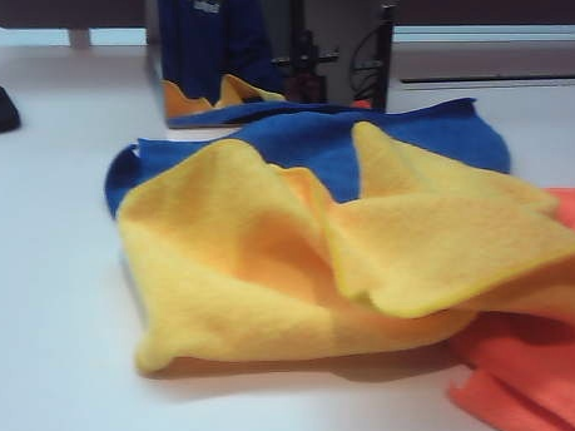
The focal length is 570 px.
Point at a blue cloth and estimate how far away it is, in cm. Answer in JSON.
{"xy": [313, 140], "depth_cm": 43.7}
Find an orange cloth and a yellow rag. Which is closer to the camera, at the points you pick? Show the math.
Orange cloth: at (550, 380), depth ≈ 25.1 cm
Yellow rag: at (252, 266), depth ≈ 29.4 cm
Depths: 25.1 < 29.4
Closer to the camera: orange cloth
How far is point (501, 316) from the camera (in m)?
0.28
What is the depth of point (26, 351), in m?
0.27
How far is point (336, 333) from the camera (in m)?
0.26
